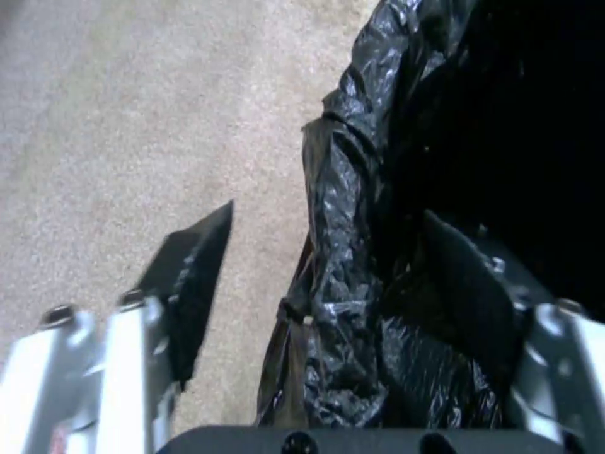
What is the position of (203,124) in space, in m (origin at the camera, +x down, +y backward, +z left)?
(-0.097, -0.386, 0.123)

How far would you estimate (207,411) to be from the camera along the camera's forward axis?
1.015 ft

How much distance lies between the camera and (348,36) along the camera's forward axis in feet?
1.488

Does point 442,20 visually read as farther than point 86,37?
No

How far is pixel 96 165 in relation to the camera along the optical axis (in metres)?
0.350

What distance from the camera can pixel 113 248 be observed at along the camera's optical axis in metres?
0.333

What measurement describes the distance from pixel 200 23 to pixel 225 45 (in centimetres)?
4.5

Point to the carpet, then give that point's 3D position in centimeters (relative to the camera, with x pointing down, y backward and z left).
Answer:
(126, 125), at (-9.2, -36.7, 21.0)

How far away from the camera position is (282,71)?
42.3 cm

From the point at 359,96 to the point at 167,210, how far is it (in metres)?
0.290

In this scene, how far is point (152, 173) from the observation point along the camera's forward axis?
359mm

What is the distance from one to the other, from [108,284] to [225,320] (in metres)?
0.127

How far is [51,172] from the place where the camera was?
0.340 metres

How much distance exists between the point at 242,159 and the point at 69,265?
20.4cm

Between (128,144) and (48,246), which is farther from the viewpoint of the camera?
(128,144)

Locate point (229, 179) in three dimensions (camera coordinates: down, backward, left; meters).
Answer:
(-0.044, -0.373, 0.087)

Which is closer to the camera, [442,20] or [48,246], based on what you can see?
[442,20]

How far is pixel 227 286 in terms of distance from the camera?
342 mm
